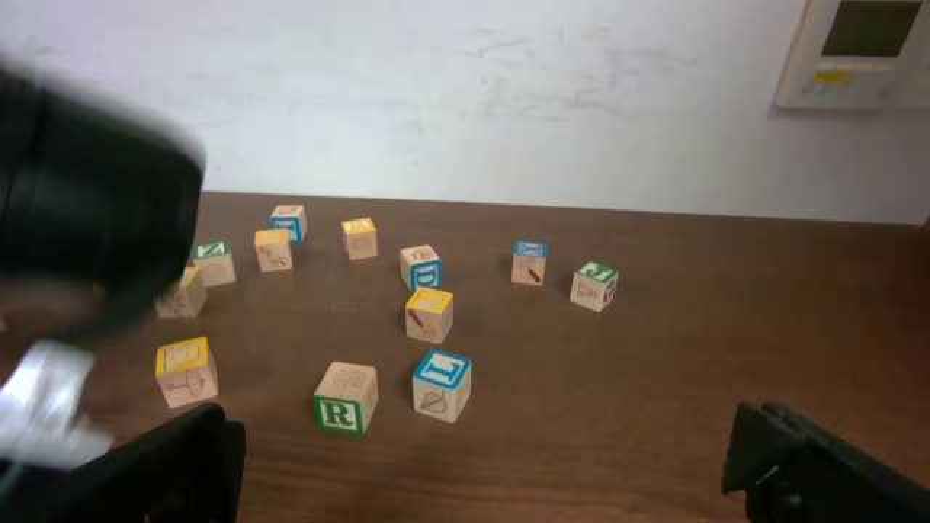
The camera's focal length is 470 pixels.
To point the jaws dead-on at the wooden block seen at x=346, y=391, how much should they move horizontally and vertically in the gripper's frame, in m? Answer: left 0.071 meters, then down 0.122 meters
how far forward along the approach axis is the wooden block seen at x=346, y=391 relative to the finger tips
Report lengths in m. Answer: 0.157 meters
